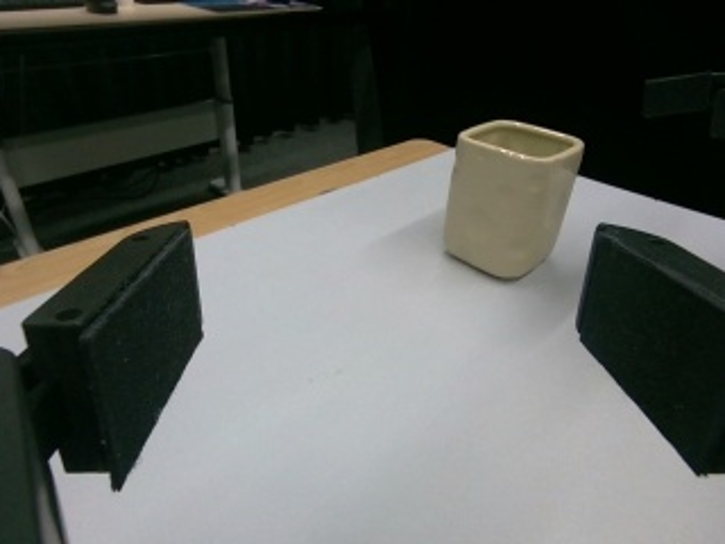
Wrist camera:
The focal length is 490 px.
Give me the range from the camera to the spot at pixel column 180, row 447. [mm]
265mm
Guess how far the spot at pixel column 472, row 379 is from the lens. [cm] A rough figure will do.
32cm
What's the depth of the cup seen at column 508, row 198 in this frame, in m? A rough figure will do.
0.37m
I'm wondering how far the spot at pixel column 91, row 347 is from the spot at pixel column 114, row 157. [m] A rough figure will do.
1.82m
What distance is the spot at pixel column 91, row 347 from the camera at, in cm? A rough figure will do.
7cm
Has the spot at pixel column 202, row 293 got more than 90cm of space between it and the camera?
No
